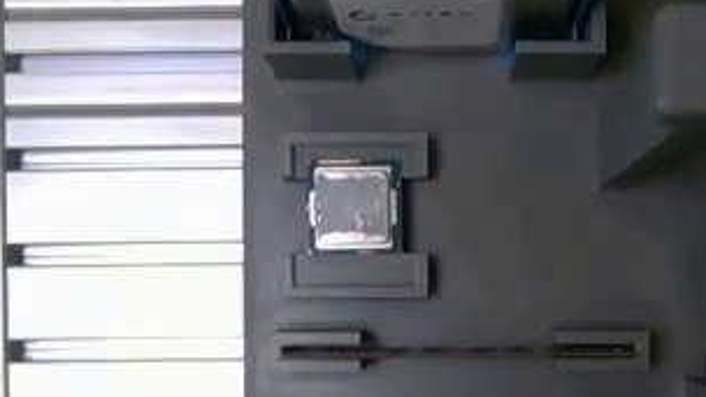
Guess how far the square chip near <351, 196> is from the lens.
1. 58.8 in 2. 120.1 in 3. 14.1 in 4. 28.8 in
3. 14.1 in
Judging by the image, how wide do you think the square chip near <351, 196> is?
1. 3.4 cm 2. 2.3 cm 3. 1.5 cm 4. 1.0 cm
1. 3.4 cm
